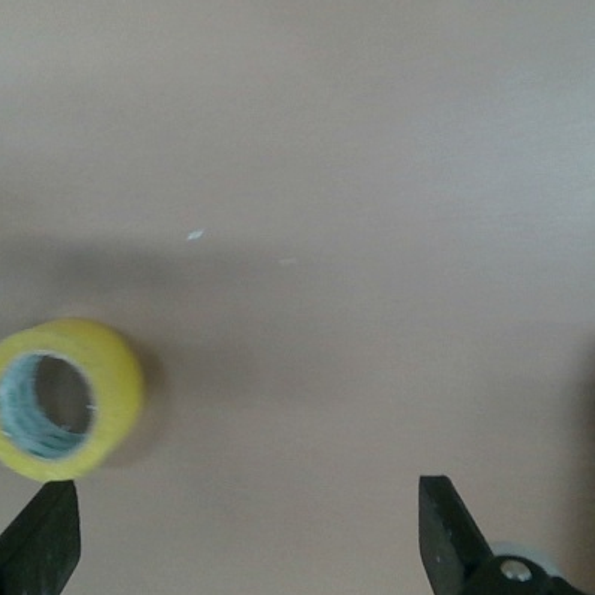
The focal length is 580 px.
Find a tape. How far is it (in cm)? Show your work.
Position in the image: (42, 450)
Endpoints: (2, 341), (111, 450)
Apparent span = sqrt((111 - 2)^2 + (450 - 341)^2) = 154 px
Real span ≈ 10.5 cm
Distance = focal length * real span / apparent span = 580 * 10.5 / 154 = 39.5 cm
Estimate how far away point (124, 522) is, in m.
0.448
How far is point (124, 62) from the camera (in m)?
0.408
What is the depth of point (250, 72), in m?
0.398
